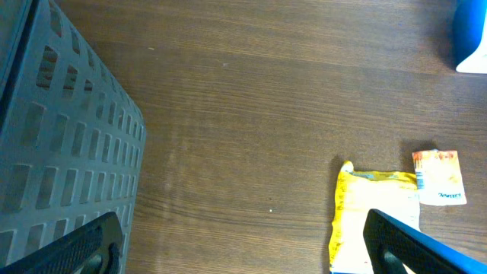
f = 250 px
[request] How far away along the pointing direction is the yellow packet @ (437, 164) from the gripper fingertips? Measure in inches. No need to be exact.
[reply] 9 inches.
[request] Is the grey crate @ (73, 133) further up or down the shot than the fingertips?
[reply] The grey crate @ (73, 133) is further up in the shot.
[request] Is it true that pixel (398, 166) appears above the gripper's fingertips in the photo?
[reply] Yes.
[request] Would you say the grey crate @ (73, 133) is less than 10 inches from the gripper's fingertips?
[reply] Yes
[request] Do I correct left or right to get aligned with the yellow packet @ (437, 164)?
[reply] Confirmed: right.
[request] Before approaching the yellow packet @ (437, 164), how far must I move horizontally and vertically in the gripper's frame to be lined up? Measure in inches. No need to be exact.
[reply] It's 11 inches right and 5 inches down in the gripper's frame.
